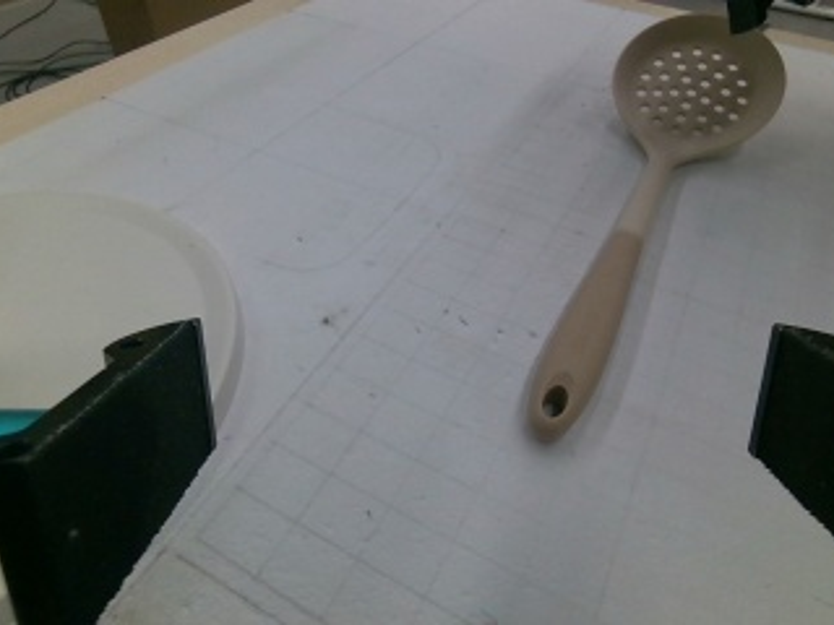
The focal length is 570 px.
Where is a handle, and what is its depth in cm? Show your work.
Pixel: (577, 350)
Opposite edges: (577, 290), (625, 309)
Apparent size = √((625 - 577)² + (309 - 290)²) = 52 px
Actual size ≈ 2.2 cm
Distance = focal length · actual size / apparent size = 570 · 2.2 / 52 = 24.1 cm
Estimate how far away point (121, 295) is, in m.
0.238
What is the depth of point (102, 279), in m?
0.244
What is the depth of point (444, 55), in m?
0.465
